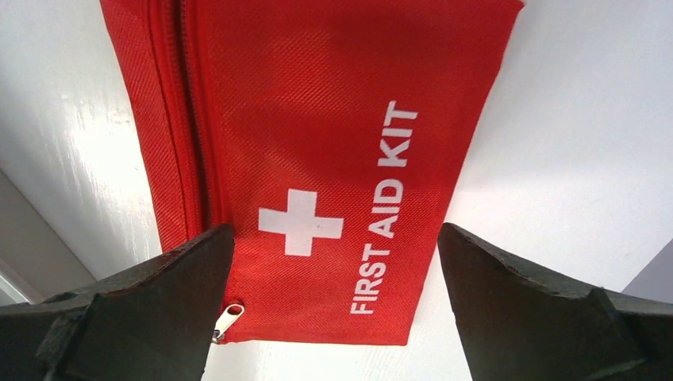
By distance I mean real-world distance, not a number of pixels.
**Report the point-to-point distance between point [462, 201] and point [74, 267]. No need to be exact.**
approx. 199 millimeters

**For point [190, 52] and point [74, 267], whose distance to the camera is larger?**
point [74, 267]

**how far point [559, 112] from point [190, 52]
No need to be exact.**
approx. 152 millimeters

